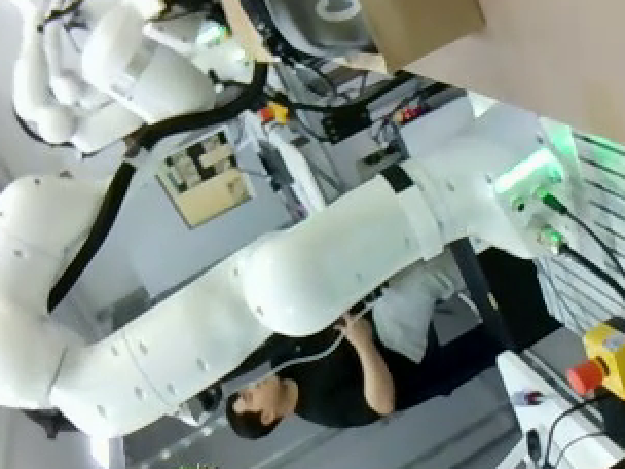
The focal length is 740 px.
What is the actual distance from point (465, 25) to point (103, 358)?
1.752ft

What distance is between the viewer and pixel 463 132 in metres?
0.87

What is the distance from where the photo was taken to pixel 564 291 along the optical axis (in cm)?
101.3

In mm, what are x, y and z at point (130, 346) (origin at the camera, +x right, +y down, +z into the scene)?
(-204, 122, 812)

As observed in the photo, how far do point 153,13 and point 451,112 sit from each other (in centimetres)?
191.0

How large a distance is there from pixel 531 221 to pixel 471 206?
74 mm

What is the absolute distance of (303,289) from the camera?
768mm

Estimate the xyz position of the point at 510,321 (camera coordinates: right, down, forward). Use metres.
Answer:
(0.644, 0.282, 2.366)

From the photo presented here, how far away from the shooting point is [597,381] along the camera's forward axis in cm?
86.5

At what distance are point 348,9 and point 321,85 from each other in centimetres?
178.6

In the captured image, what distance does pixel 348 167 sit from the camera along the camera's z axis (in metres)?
2.71

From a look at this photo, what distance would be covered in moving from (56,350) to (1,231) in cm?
15.6

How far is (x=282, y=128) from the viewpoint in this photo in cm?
257.4

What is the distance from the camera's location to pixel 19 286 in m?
0.82

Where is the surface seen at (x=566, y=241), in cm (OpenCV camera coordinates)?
(29.3, 0.6, 83.3)

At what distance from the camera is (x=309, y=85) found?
2.32m

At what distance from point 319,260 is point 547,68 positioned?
14.15 inches

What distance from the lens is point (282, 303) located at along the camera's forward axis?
2.535 ft
